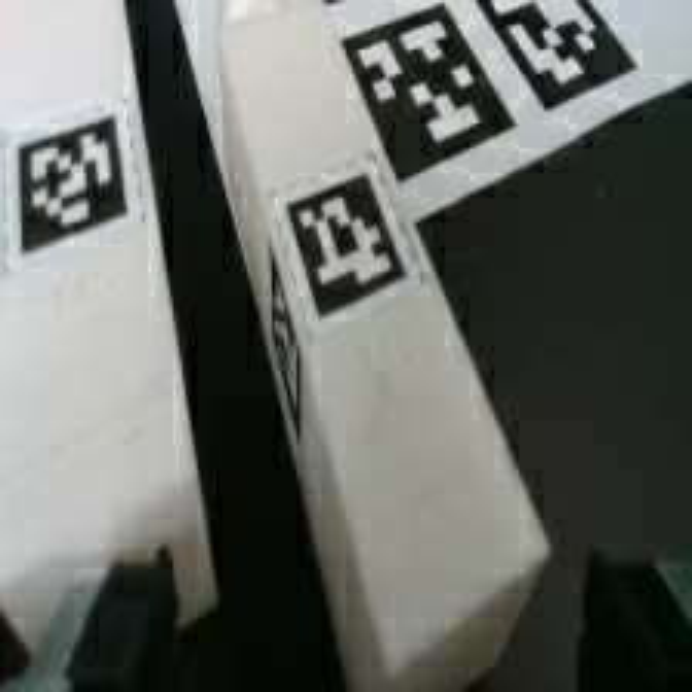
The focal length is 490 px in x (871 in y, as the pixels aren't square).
- Please tell me the depth of pixel (x=180, y=177) as seen from the camera. In m, please. Format: JSON
- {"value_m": 0.149}
- distance from camera to pixel (x=381, y=480) (m)? Format: JSON
- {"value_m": 0.080}
- need distance pixel (x=505, y=659) to pixel (x=233, y=205)
In m, please. Format: JSON
- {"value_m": 0.099}
- How far from the camera would you say pixel (x=233, y=205) is (m)? Format: JSON
- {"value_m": 0.145}
- what depth is pixel (x=480, y=421) at
In m, please. Format: JSON
- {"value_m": 0.086}
- how far away is pixel (x=619, y=529) from the camera in this shot
In m, please. Format: JSON
- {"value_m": 0.115}
- How far is pixel (x=75, y=66) from pixel (x=381, y=480) (m)? Format: JSON
- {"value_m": 0.094}
- Say the depth of pixel (x=505, y=659). In m, please. Format: JSON
- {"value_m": 0.102}
